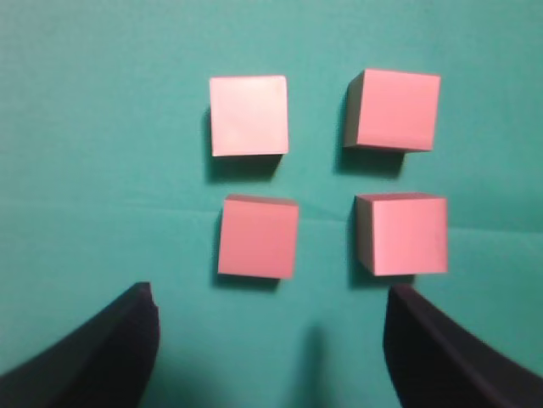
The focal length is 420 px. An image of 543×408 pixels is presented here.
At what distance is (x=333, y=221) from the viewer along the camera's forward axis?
19.7 centimetres

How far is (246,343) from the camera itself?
0.20 metres

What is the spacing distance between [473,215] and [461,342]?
127 mm

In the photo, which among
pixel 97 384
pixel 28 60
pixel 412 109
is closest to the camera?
pixel 97 384

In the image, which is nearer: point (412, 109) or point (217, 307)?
point (412, 109)

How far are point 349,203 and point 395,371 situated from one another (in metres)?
0.10

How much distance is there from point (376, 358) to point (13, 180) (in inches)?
7.37

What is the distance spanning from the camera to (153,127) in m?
0.19

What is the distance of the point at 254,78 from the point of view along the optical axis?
16.3cm

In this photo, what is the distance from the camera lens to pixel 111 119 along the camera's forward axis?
0.19m

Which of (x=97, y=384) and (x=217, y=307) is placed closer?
(x=97, y=384)

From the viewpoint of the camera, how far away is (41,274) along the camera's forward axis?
0.629 feet

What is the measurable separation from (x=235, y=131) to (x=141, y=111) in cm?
5.5

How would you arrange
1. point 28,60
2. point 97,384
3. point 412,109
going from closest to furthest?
point 97,384 → point 412,109 → point 28,60

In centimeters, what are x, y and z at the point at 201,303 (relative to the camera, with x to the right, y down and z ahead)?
(-3.4, 5.4, 19.6)

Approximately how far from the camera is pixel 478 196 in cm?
19.8

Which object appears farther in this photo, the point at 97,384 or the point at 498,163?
the point at 498,163

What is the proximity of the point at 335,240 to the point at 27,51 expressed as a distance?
0.16m

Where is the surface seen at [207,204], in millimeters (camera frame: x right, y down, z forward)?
(-31, 7, 194)

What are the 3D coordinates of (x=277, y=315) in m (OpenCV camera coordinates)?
(0.002, 0.060, 0.198)

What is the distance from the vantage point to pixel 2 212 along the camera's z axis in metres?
0.19

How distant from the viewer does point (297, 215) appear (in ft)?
0.55

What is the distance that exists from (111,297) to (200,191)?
6.4 cm
